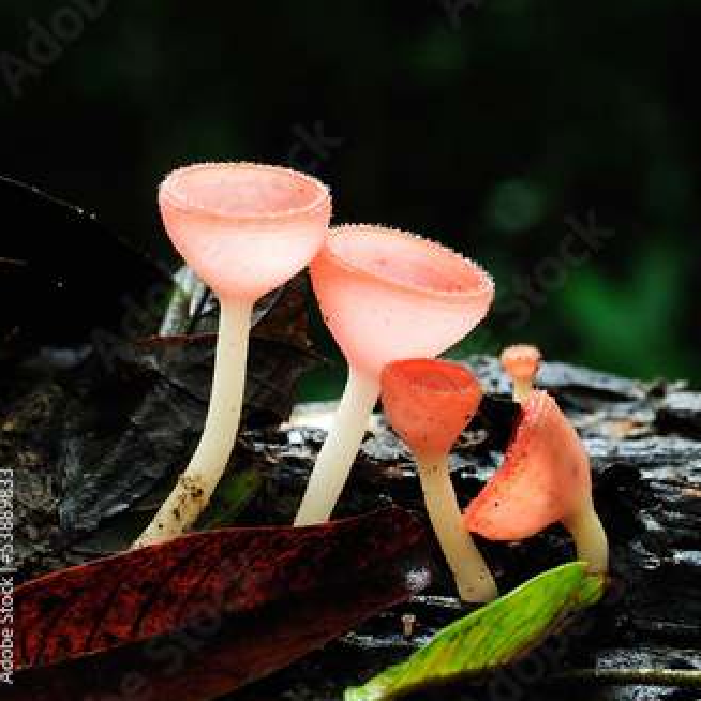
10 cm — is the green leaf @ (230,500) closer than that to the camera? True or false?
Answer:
False.
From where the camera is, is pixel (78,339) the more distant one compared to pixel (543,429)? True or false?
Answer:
True.
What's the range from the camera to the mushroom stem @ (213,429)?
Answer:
17.5 cm.
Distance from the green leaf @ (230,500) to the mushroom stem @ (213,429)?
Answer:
1.4 cm.
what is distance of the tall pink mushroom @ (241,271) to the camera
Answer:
16.3 cm.
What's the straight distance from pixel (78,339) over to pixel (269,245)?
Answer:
5.3 cm.
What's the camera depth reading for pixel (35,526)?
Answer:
18.1 cm.
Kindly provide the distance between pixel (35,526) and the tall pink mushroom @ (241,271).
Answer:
4.4 cm.
